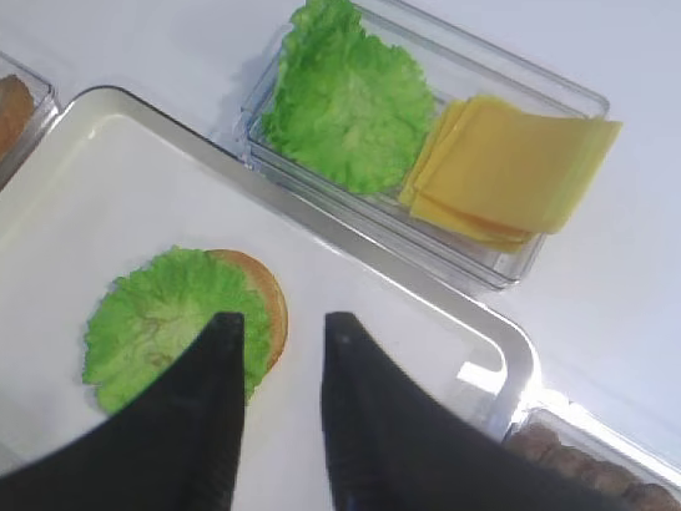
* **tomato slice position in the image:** not in frame
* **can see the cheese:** yes
